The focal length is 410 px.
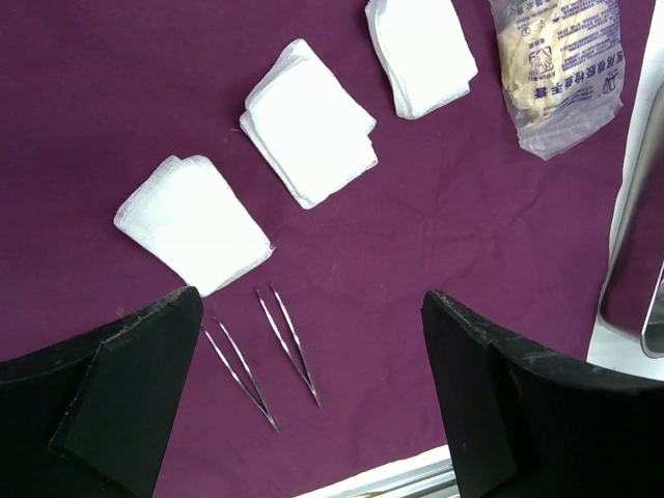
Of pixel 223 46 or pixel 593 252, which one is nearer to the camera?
pixel 223 46

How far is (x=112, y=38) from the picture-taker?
189 mm

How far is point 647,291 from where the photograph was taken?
323 mm

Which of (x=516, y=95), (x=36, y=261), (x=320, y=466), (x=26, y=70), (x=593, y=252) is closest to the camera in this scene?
(x=26, y=70)

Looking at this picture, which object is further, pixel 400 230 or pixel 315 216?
pixel 400 230

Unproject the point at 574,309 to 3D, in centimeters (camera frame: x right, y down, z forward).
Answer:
(21.9, 5.0, 35.3)

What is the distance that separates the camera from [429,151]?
0.263 meters

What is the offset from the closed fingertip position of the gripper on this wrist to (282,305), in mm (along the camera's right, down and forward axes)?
(-21, 16, 105)

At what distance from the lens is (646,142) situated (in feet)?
1.086

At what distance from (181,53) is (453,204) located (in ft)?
0.626

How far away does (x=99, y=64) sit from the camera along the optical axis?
189mm

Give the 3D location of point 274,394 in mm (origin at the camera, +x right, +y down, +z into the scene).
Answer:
(-33, 94, 270)

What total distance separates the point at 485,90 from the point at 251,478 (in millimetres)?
307

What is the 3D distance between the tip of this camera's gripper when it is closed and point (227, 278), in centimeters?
9.5

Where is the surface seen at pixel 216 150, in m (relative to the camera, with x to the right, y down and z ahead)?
(-0.058, -0.055, 0.218)

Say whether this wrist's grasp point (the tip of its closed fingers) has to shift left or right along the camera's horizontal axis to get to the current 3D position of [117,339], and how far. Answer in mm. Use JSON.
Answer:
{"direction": "left", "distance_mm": 43}

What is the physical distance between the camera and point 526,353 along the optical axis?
0.086m

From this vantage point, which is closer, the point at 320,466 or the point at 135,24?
the point at 135,24

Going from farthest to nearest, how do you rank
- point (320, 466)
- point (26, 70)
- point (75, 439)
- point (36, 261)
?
point (320, 466)
point (36, 261)
point (26, 70)
point (75, 439)

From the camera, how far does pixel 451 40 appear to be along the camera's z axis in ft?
0.774

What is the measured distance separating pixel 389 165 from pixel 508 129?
0.095 meters

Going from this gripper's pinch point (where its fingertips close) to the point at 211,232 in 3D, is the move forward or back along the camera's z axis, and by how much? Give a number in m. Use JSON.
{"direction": "forward", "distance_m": 0.070}

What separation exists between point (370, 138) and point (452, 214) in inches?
3.25

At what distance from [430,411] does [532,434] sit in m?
0.275

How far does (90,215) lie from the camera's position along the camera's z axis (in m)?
0.205

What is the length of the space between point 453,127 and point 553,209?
11.6 centimetres

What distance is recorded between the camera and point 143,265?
220mm
